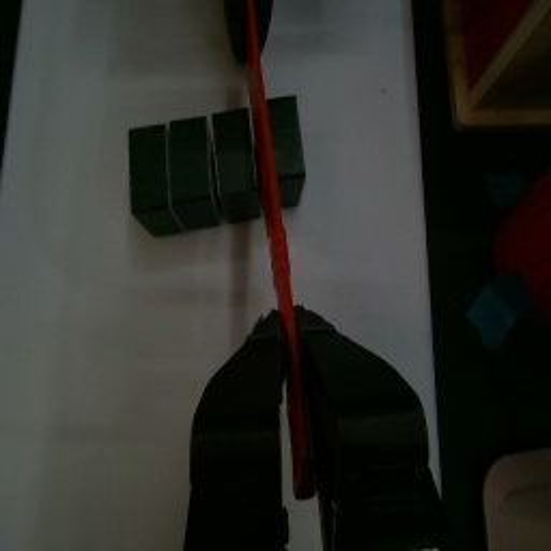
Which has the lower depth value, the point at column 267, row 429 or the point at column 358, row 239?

the point at column 267, row 429

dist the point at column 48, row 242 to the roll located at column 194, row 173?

~10 cm

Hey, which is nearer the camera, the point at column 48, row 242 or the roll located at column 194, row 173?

the roll located at column 194, row 173

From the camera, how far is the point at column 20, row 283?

~20 cm

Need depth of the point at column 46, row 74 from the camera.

~22 cm

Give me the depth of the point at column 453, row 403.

~19 cm

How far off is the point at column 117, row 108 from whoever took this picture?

~21 cm

